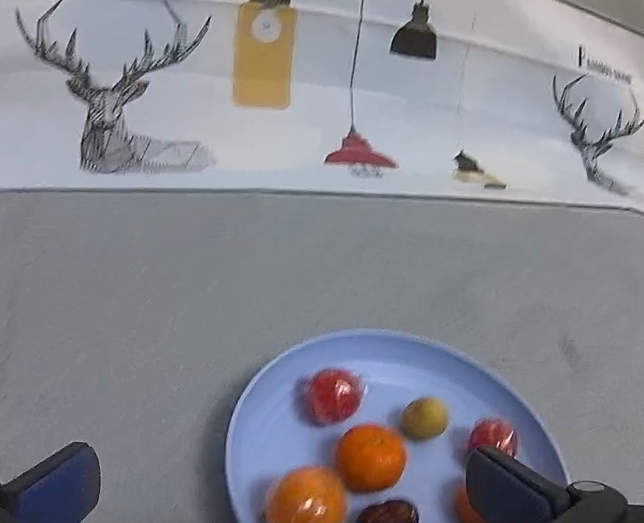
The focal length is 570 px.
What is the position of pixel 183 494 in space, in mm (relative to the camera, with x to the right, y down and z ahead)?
(-69, 116, 262)

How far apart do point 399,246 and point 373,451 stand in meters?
0.230

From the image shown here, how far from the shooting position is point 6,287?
338 millimetres

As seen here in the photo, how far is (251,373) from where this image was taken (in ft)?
1.104

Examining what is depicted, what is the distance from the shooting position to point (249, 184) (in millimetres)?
501

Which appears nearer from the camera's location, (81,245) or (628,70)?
(81,245)

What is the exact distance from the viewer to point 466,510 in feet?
0.930

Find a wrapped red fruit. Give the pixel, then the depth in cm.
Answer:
(334, 396), 31.2 cm

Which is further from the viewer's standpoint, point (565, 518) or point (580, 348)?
point (580, 348)

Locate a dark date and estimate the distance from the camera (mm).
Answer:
[386,521], 259 mm

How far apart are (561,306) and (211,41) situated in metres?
0.416

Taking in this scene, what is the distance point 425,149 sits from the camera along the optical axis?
24.53 inches

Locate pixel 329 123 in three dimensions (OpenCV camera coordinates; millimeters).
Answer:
(9, -145, 589)

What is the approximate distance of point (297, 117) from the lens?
57.7cm

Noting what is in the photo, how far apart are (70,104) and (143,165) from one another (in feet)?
0.345

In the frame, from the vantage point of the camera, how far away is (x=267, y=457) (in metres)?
0.285

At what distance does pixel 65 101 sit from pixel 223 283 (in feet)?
0.870

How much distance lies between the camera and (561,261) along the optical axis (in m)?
0.527

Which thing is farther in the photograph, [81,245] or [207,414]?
[81,245]
